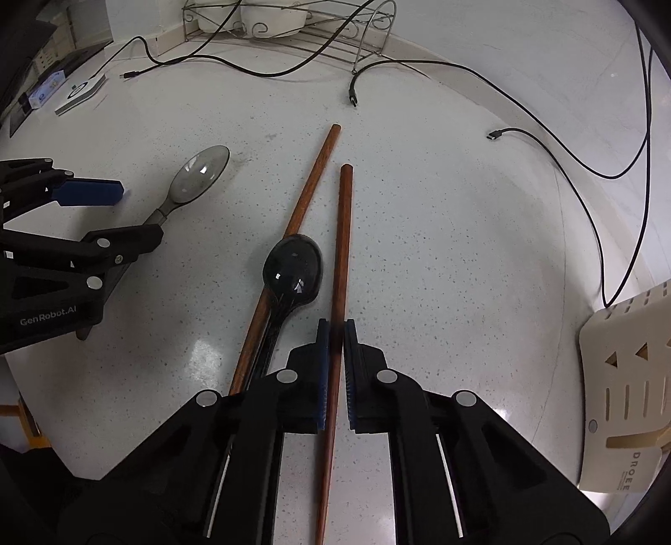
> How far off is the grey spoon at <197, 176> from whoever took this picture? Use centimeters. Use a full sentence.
Seen from the camera, the grey spoon at <197, 176> lies at a depth of 14.5 centimeters.
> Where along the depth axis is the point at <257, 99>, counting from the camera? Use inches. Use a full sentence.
The distance between the lens and the point at <257, 99> is 7.6 inches.
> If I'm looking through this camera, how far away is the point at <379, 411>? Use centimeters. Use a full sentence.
The camera is separated from the point at <379, 411> by 6.9 centimeters.
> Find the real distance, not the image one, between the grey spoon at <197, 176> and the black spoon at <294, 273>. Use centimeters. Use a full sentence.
Taking depth into account, the grey spoon at <197, 176> and the black spoon at <294, 273> are 9.5 centimeters apart.
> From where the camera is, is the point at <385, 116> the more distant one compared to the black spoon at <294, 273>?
yep
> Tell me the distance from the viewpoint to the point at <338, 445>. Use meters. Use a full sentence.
Looking through the camera, the point at <338, 445> is about 0.112 meters away.
